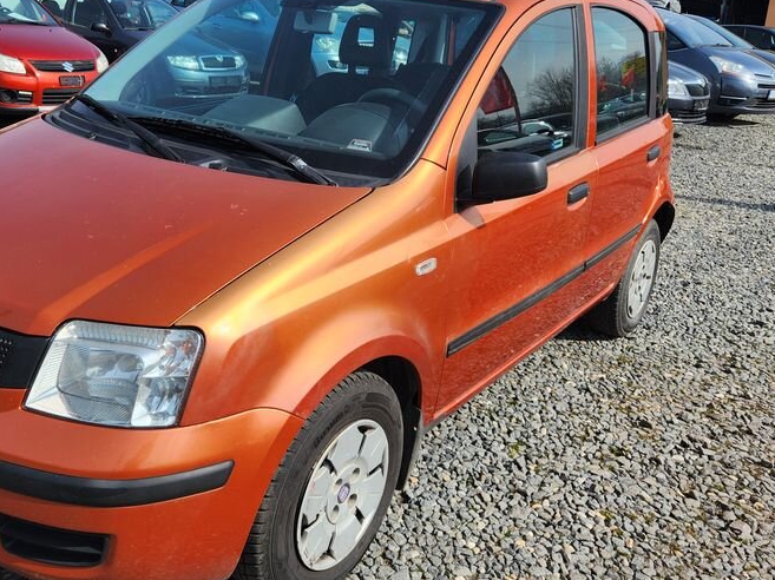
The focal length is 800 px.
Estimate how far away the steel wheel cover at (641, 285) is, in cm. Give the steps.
Edges: (649, 239), (638, 322)
Real size ~ 37.1 cm
Apparent size = sqrt((649 - 638)**2 + (322 - 239)**2) = 84 px
Depth = focal length * real size / apparent size = 800 * 37.1 / 84 = 353.3 cm
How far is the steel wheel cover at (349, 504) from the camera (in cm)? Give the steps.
Edges: (372, 420), (312, 570)
Real size ~ 37.0 cm
Apparent size = sqrt((372 - 312)**2 + (570 - 420)**2) = 162 px
Depth = focal length * real size / apparent size = 800 * 37.0 / 162 = 182.7 cm
